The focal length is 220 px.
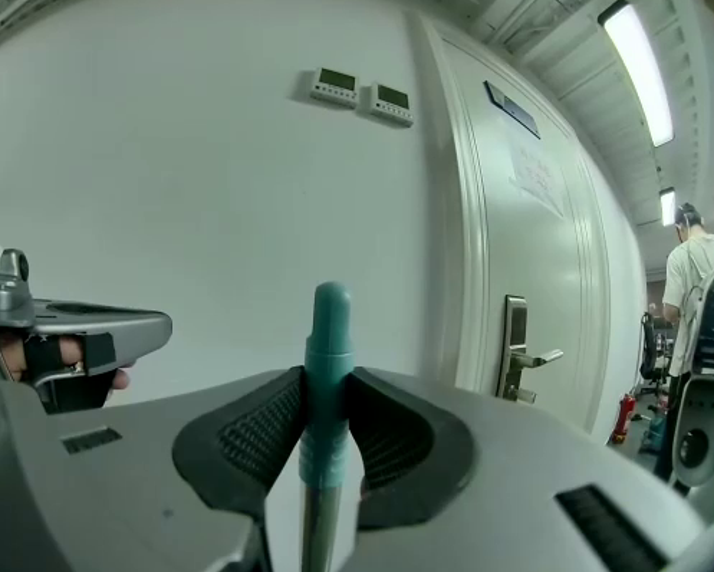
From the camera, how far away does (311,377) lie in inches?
3.97

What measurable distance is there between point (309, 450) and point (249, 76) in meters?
0.52

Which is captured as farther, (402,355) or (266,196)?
(402,355)

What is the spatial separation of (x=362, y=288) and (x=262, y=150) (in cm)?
25.4

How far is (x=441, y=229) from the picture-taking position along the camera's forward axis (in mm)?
372

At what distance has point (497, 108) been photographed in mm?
544

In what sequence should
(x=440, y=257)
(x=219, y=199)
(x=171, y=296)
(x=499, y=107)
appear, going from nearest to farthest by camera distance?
(x=171, y=296) → (x=219, y=199) → (x=440, y=257) → (x=499, y=107)

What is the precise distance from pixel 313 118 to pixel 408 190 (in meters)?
0.21

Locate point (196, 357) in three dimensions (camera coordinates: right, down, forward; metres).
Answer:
(-0.192, 0.094, 0.219)

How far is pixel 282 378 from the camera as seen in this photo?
0.09 metres

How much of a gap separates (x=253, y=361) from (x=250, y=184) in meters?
0.24

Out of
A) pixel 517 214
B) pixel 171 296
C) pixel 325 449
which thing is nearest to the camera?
pixel 325 449

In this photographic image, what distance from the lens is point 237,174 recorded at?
0.25 metres

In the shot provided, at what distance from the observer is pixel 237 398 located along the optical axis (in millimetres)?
68

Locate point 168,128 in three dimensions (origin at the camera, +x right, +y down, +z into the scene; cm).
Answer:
(-28.4, -23.7, 20.3)

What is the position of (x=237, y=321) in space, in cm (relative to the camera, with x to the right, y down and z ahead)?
(-14.4, 4.7, 24.2)

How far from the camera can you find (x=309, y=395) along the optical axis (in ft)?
0.34

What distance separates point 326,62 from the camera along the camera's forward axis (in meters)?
0.31

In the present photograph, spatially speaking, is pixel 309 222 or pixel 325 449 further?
pixel 309 222

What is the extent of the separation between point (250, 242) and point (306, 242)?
7.5 centimetres

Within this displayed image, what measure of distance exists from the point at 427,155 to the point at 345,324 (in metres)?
0.41

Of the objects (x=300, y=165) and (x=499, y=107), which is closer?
(x=300, y=165)

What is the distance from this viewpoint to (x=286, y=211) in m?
0.27
